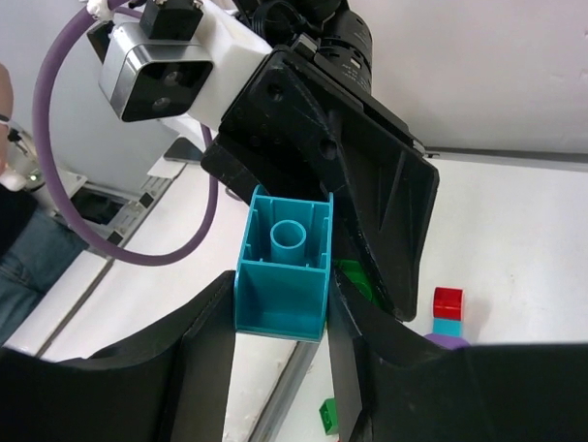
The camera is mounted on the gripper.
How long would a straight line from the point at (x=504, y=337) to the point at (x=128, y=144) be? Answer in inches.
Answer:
I get 45.4 in.
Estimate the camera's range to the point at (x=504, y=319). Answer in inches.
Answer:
Maybe 18.5 in.
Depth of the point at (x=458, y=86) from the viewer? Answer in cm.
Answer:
It's roughly 63.1 cm from the lens.
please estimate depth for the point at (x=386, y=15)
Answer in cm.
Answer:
Its depth is about 58.5 cm.
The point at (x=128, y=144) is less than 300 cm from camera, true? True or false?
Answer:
true
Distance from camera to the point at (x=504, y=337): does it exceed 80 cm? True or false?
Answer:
false
